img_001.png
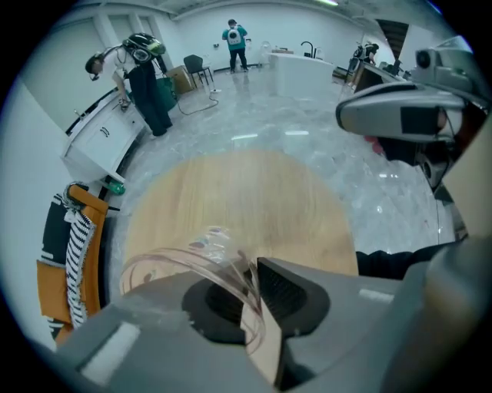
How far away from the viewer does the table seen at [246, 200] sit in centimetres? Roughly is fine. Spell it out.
twenty-one centimetres
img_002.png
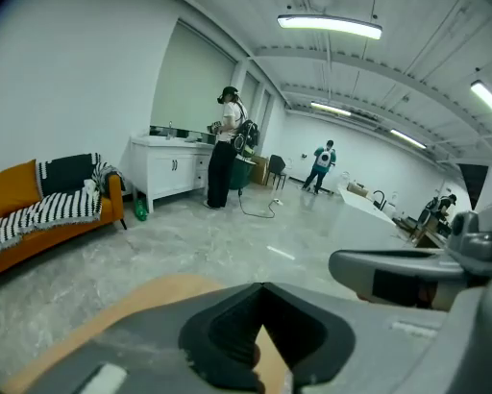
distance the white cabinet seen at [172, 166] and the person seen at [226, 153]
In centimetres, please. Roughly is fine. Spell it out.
sixty-four centimetres
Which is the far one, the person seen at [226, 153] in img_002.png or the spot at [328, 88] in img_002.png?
the spot at [328, 88] in img_002.png
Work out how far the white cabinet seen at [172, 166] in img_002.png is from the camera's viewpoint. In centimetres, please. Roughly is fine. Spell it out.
one hundred sixty centimetres
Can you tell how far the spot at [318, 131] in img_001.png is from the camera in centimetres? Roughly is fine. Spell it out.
ninety-four centimetres
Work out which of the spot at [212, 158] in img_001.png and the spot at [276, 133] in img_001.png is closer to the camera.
the spot at [212, 158] in img_001.png
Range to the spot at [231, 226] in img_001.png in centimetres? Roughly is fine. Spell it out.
twenty centimetres
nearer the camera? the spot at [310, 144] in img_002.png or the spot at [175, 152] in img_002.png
the spot at [175, 152] in img_002.png
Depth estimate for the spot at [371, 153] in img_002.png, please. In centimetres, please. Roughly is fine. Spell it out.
three hundred sixty centimetres
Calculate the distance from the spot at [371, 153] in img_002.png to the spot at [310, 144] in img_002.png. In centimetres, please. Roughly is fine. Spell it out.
two hundred five centimetres
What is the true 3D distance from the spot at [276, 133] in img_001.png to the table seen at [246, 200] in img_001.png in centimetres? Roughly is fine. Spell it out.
ninety-eight centimetres
